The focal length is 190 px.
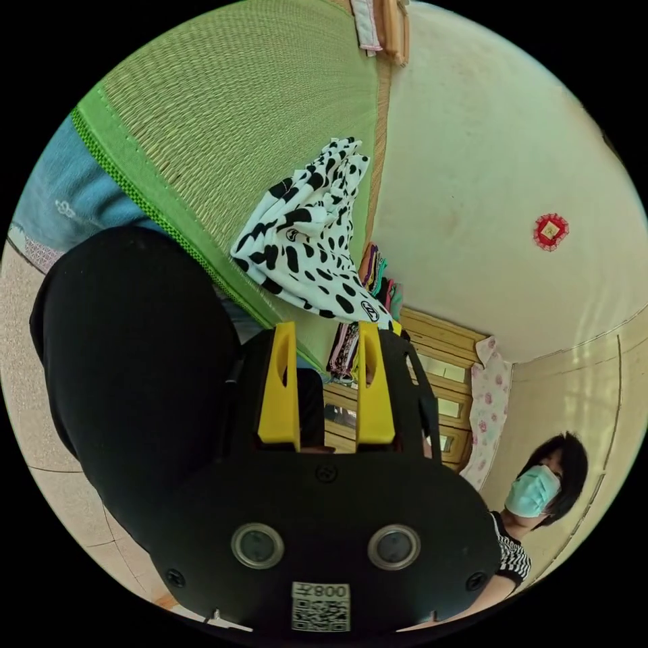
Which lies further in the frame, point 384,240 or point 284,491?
point 384,240

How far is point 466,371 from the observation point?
173.6cm

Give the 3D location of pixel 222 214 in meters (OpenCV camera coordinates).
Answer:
(-0.113, -0.125, 0.163)

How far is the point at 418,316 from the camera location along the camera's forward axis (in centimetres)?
197.2

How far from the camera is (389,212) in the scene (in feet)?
3.423

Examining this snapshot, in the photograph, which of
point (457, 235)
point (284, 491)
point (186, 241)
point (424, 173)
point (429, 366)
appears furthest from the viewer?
point (429, 366)

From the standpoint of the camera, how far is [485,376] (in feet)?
5.336

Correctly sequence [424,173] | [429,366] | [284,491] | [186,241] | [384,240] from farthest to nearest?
1. [429,366]
2. [384,240]
3. [424,173]
4. [186,241]
5. [284,491]

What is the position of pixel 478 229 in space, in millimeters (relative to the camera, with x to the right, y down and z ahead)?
(918, -612, 826)

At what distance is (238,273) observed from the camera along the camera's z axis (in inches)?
8.67

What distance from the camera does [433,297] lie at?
1680mm

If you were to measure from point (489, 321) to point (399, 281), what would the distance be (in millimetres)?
1114

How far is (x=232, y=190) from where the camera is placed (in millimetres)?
162

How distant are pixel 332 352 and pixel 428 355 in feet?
4.314

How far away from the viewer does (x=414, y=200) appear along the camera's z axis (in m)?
0.880

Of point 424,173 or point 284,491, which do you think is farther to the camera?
point 424,173

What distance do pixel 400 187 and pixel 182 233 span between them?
1154mm

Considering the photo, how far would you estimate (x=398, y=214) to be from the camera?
1.034 meters

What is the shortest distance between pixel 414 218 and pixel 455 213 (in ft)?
0.872

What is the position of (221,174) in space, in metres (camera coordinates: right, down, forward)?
(-0.110, -0.162, 0.138)

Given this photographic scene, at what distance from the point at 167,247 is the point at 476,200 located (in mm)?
1255

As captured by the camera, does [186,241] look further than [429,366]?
No

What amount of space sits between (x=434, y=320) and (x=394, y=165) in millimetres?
1656
